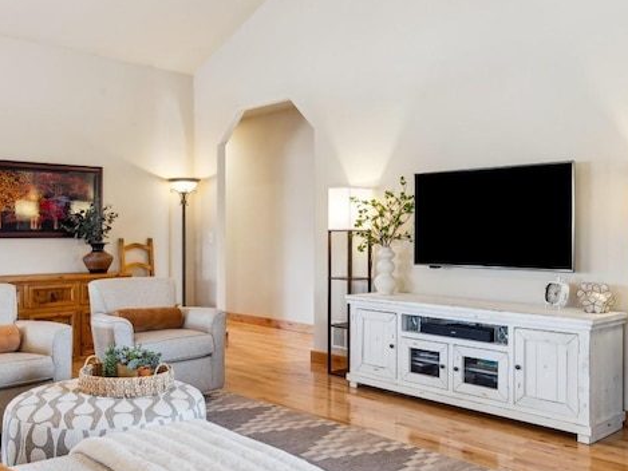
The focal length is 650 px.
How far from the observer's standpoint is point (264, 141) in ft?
26.9

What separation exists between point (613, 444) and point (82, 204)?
4953 millimetres

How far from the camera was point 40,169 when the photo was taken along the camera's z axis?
5.98 meters

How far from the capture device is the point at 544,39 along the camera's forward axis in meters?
4.44

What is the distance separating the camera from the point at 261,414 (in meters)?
4.21

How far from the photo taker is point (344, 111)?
18.6 ft

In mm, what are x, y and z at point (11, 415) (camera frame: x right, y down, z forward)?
(-1396, 831, 2923)

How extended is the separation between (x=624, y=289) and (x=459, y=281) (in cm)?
116

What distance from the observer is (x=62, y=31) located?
5.93 metres

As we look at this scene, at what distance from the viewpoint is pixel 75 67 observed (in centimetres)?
630

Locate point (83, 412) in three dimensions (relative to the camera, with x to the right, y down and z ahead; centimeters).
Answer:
(-104, 80, 289)

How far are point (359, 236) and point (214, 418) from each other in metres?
2.09

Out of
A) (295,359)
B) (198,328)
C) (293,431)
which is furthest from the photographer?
(295,359)

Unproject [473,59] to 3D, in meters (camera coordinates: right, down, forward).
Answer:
(1.16, -1.29, 4.83)

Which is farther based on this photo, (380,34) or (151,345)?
(380,34)

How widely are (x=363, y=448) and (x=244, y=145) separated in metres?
5.56

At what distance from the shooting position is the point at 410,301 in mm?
4698

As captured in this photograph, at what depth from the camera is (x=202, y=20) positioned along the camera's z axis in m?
6.37

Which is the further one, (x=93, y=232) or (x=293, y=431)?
(x=93, y=232)

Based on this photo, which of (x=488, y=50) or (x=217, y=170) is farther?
(x=217, y=170)

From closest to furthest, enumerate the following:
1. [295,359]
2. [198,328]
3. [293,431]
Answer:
[293,431] < [198,328] < [295,359]

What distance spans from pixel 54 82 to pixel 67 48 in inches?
14.6

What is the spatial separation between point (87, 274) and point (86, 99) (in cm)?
179
